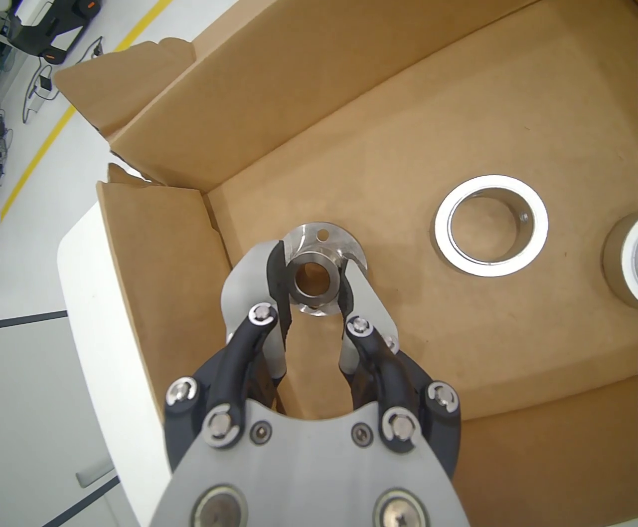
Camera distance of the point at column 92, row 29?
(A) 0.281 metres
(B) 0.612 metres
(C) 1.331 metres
C

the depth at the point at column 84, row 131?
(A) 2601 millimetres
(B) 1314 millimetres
B

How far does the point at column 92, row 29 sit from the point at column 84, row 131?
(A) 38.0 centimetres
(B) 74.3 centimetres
B

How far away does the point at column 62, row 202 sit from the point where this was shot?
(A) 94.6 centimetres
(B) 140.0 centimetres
B

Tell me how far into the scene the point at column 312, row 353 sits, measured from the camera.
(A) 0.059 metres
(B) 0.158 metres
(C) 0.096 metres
B

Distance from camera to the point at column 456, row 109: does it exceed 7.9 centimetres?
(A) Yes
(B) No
A

